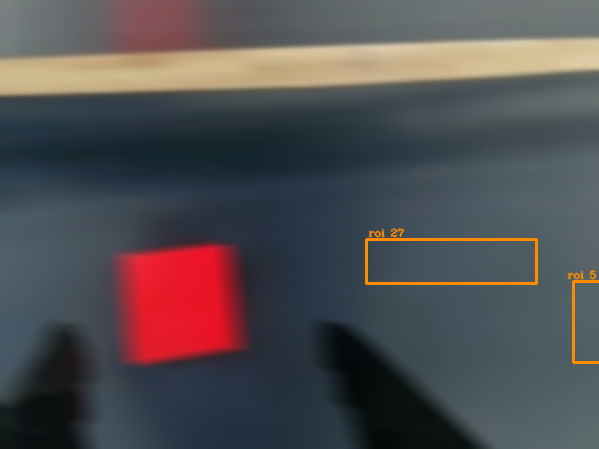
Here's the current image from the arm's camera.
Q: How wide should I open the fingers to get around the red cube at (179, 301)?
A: Approx. 30 mm
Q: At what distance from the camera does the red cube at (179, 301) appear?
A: Approx. 113 mm
